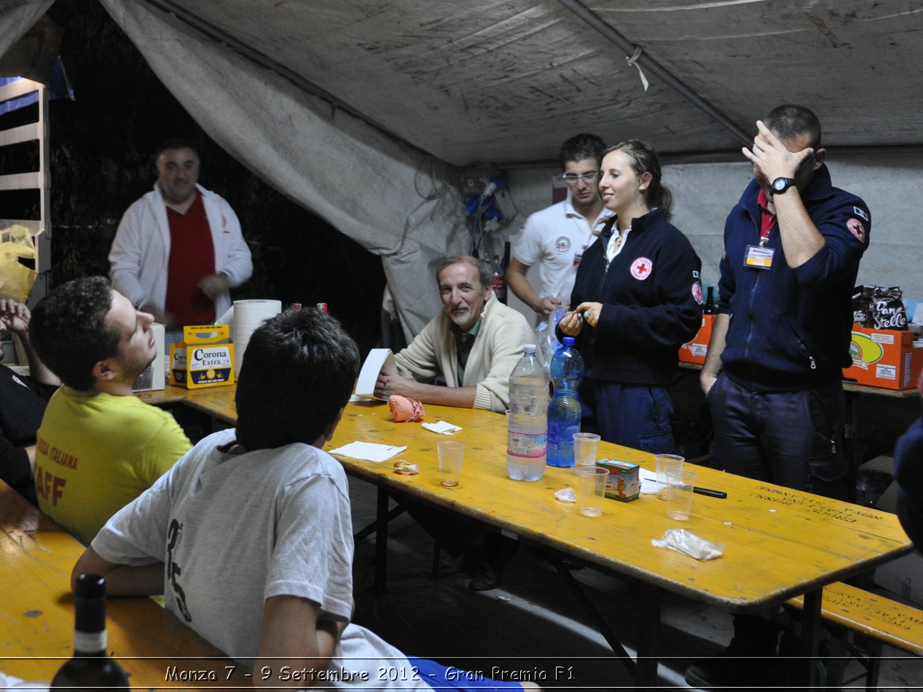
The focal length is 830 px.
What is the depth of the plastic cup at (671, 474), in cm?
224.0
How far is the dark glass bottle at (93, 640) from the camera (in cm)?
98.2
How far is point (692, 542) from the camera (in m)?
1.877
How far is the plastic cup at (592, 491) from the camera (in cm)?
211.3
